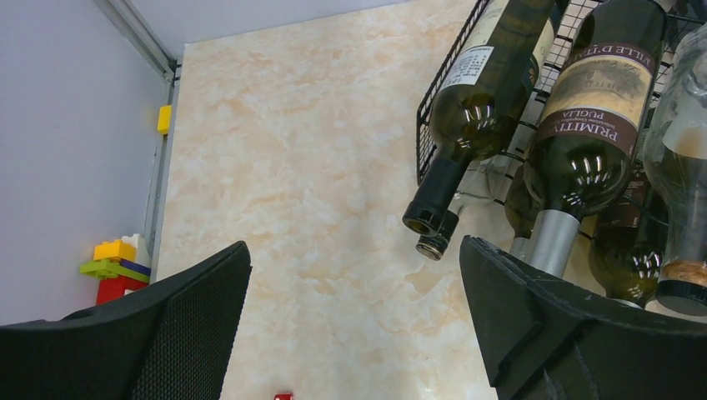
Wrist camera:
Can you see whether the point at [151, 82] or the point at [518, 362] is farther from the camera?
Answer:
the point at [151, 82]
Can you see whether the point at [137, 186] or the point at [321, 260] is farther from the camera?
Answer:
the point at [137, 186]
Can you see whether the point at [194, 211] or the point at [260, 329] is farther from the camera?
Answer:
the point at [194, 211]
How far back from the lens is the point at [148, 80], in centimetres? No need to be exact.
Answer:
60 cm
How far is the point at [321, 260] located from the point at [194, 211], in centimetres? No need to be exact.
Answer:
19 cm
